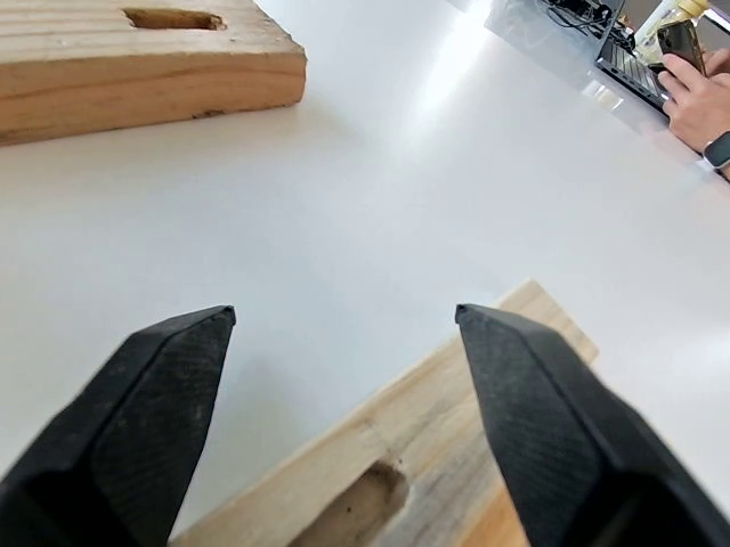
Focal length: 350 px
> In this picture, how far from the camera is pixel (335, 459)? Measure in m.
0.09 metres
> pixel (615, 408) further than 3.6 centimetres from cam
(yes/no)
yes
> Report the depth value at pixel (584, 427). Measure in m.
0.05 metres
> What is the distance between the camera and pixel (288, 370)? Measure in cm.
11 centimetres
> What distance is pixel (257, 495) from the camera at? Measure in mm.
80 millimetres
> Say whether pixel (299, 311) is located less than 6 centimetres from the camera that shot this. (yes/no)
no
